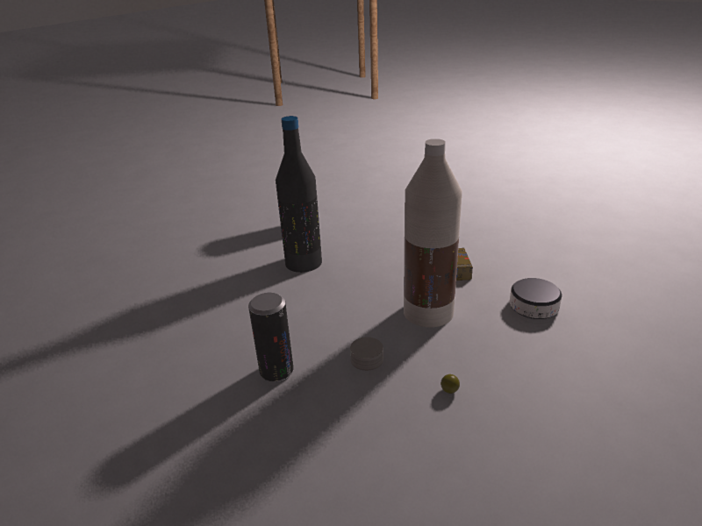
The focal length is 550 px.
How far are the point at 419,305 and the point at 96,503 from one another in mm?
540

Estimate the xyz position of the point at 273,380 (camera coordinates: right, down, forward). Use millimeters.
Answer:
(-117, 177, 837)

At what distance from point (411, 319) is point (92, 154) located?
1.31 m

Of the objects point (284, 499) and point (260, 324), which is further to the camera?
point (260, 324)

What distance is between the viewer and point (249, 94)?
234.8cm

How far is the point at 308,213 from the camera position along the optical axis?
105.0 cm

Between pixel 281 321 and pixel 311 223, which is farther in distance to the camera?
pixel 311 223

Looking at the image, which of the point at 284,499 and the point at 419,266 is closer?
the point at 284,499

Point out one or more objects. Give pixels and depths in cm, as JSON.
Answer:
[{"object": "can", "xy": [535, 298], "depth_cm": 94.3}, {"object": "bottle", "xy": [431, 239], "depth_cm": 85.5}]

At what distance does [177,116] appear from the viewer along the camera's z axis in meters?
2.11

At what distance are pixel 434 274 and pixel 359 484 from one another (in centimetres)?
34.9

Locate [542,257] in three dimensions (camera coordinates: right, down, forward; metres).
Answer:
(0.389, -0.012, 1.123)

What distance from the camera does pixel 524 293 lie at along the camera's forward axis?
3.141 feet

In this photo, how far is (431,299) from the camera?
0.91 m

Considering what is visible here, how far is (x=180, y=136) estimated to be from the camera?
1894 millimetres

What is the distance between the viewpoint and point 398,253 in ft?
3.80

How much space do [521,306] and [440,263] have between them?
182mm

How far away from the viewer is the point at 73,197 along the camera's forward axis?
148.0 cm
